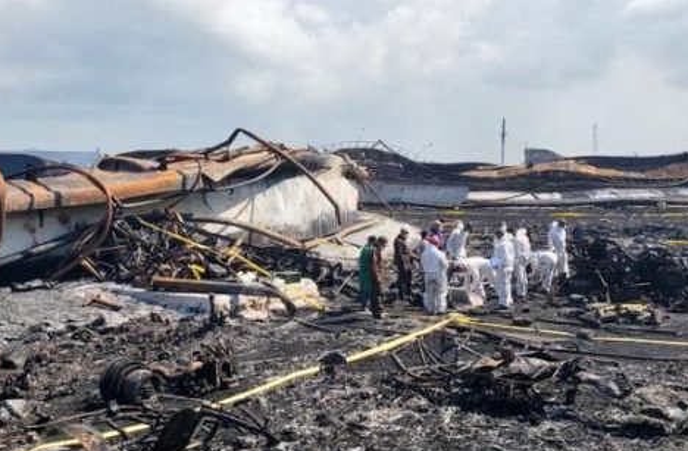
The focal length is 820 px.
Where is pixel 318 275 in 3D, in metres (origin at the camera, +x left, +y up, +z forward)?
(0.59, -1.15, 18.96)

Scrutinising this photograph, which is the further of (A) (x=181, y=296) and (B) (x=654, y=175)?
(B) (x=654, y=175)

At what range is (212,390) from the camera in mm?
10189

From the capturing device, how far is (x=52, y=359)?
11.6 meters

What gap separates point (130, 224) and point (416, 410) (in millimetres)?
11372

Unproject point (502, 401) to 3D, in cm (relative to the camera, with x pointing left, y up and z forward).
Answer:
(-175, -196, 915)

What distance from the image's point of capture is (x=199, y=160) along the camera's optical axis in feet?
73.0

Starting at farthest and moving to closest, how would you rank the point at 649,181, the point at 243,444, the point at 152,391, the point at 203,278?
the point at 649,181
the point at 203,278
the point at 152,391
the point at 243,444

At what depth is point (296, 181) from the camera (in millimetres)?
24908

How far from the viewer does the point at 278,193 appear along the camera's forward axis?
79.2 feet

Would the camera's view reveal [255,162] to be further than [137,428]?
Yes

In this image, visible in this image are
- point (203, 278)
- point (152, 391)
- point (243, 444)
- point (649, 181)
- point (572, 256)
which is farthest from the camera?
point (649, 181)

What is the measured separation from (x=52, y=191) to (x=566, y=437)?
42.3ft

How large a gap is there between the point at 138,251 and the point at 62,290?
2186mm

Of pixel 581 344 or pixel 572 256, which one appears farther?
pixel 572 256

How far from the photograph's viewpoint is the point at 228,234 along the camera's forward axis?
2140 centimetres

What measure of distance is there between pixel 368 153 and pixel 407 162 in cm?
203

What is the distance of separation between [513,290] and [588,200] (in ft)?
63.1

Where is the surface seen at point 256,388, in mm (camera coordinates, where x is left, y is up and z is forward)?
(1075, -2004, 10120)

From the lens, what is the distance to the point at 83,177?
18924mm

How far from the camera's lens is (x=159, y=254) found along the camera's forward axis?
17397 millimetres

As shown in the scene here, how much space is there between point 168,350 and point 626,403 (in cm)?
653

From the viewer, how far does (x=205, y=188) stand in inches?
841
